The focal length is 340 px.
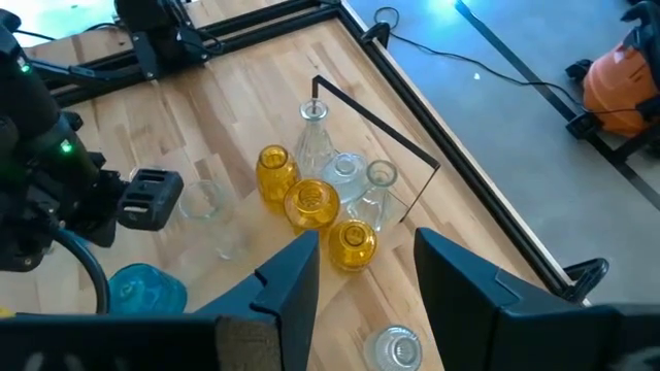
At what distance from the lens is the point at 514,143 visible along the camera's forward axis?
168.4 centimetres

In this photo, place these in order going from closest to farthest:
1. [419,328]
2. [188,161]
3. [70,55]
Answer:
[419,328], [188,161], [70,55]

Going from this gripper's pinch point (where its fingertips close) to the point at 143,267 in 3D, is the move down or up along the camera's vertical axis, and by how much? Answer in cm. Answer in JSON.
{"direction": "down", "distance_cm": 7.4}

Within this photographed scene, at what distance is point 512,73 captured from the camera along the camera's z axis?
6.241 ft

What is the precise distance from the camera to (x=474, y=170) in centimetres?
59.0

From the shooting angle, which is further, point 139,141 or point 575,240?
point 575,240

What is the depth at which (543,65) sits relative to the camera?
1.942 meters

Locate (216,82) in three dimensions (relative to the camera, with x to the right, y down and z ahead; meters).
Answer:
(-0.240, -0.204, 0.665)

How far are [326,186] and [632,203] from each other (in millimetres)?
1806

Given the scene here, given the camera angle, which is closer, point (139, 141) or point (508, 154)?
point (139, 141)

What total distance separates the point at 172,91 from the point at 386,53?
440 mm

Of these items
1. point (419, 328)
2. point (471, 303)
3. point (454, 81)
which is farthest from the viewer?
point (454, 81)

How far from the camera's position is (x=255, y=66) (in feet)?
2.259

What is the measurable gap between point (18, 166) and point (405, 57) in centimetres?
194.4

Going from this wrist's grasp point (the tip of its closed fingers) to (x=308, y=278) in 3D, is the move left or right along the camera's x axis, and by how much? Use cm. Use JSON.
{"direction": "left", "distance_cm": 1.7}

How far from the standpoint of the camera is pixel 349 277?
46.9 cm

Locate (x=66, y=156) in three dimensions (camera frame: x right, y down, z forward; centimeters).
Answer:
(-20.0, -2.2, 24.5)

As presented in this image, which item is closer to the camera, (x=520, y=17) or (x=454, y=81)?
(x=454, y=81)

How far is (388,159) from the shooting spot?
60.7cm

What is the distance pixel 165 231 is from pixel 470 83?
1.785 meters

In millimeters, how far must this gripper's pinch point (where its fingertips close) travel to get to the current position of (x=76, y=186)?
265

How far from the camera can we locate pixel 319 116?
41.2 cm

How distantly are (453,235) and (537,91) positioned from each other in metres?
1.706

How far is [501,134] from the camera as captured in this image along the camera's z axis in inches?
67.05

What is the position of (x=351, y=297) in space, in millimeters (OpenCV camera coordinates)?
(22, 167, 501)

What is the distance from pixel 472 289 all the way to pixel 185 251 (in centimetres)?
47.8

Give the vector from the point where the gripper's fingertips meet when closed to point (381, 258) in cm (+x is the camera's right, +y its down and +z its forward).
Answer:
(6.0, 9.6, 42.0)
